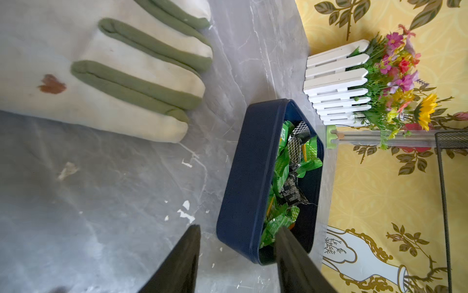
To center the gripper on the dark blue plastic storage box at column 250, row 156, go left or right?

right

The dark blue plastic storage box at column 250, row 156 is how far from the camera in centimetres?

about 20.3 cm

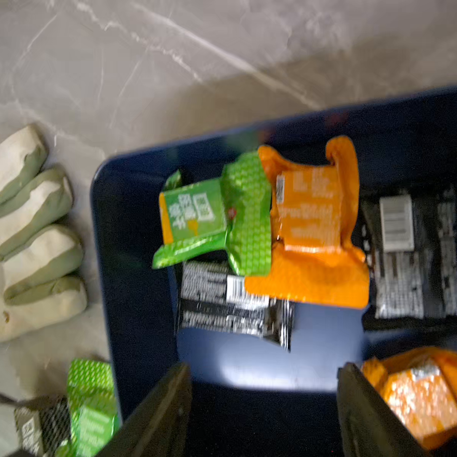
To center the gripper on the orange cookie at column 428, row 395, go left or right?

right

The orange cookie at column 428, row 395 is how far from the camera in centimetres?

about 13.2 cm

